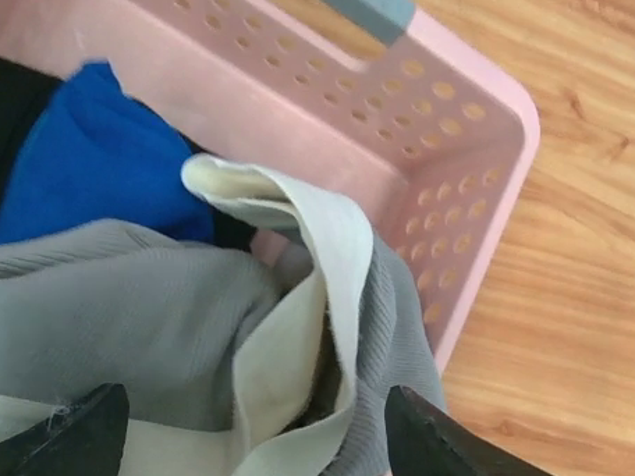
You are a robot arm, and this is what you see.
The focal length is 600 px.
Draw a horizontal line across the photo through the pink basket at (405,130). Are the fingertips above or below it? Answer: below
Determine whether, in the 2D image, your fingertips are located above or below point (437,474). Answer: above
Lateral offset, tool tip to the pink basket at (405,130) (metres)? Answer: right by 0.061 metres
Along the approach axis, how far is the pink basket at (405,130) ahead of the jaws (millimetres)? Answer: 152 millimetres
